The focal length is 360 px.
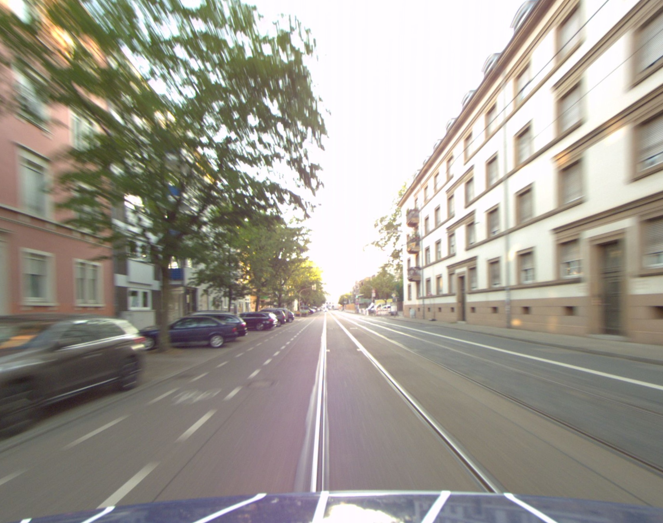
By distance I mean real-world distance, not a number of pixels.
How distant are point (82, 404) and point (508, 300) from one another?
2038cm

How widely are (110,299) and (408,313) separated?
1405 inches

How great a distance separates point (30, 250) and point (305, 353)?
1066 cm

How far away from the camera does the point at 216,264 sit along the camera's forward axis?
23975 mm

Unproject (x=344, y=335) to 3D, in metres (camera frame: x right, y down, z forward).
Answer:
(0.82, 4.47, 21.03)

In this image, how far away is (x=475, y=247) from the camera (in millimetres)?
25205

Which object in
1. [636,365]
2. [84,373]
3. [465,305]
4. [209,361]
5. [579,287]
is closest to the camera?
[84,373]

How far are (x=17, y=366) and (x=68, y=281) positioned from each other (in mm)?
12185

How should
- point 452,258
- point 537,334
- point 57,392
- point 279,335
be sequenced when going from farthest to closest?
1. point 452,258
2. point 279,335
3. point 537,334
4. point 57,392

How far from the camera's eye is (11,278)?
39.5 ft

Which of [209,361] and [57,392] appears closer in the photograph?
[57,392]

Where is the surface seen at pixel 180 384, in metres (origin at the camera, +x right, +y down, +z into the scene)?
(-3.74, 3.06, 8.44)

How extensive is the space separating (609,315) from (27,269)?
2174 centimetres

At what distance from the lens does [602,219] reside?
13.8m

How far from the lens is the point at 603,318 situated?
13802 mm

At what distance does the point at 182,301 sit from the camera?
2626cm

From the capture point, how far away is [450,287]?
100.0 feet

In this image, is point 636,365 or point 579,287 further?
point 579,287

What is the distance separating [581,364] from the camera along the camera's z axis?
378 inches

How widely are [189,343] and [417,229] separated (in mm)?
32661

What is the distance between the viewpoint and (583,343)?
13302 millimetres

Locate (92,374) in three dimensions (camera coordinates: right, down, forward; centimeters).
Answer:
(-415, 197, 592)

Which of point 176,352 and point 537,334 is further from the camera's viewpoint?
point 537,334
